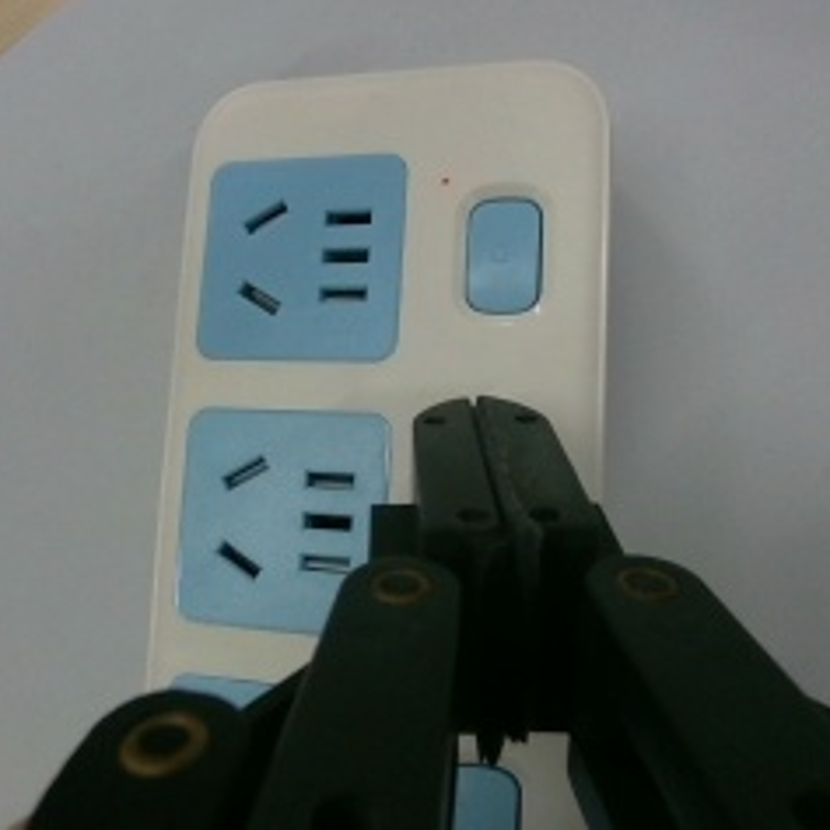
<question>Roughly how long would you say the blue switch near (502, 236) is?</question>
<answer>1.8 cm</answer>
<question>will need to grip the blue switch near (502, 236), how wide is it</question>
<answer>1.1 cm</answer>
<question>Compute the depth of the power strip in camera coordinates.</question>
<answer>12.2 cm</answer>
